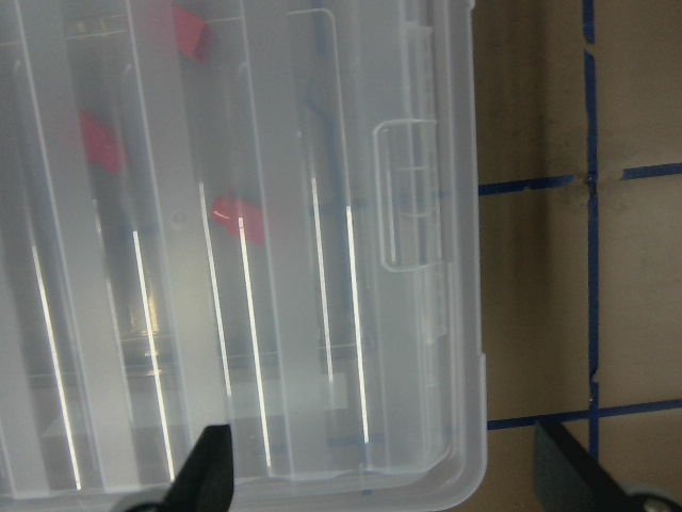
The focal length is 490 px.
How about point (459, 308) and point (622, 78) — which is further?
point (622, 78)

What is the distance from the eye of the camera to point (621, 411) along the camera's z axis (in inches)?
19.75

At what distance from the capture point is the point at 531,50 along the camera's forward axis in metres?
0.438

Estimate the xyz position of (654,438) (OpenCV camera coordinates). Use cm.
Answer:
(31.8, 19.3, 50.7)

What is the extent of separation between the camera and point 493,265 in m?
0.473

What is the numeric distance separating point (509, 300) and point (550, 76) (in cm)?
21.0

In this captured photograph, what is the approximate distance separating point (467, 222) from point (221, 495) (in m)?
0.208

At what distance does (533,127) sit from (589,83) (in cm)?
6.2

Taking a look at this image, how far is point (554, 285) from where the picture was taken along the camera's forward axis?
0.477m

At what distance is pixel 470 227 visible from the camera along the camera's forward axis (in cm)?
29.3

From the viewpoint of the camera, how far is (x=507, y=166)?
1.497 ft

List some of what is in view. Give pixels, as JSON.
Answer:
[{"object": "ribbed clear lid", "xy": [265, 268]}]

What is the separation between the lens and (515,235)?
467mm

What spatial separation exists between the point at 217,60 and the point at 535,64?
280mm

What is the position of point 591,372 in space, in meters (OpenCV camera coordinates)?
(0.245, 0.120, 0.493)

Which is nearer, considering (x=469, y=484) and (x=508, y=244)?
(x=469, y=484)

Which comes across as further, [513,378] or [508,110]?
[513,378]

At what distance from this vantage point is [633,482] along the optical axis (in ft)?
1.688
